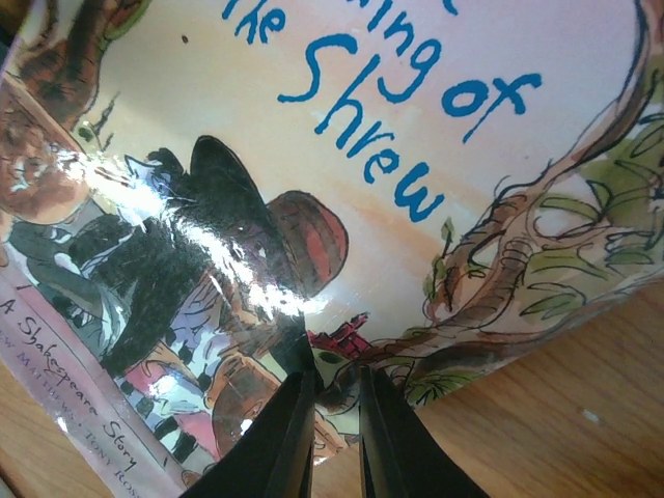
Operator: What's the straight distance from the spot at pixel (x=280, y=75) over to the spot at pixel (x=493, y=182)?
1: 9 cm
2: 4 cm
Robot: 2
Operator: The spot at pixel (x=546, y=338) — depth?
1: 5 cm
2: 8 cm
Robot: 2
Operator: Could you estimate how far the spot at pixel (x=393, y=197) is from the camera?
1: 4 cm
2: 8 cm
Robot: 2
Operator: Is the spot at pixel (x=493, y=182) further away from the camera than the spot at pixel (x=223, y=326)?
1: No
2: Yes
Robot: 1
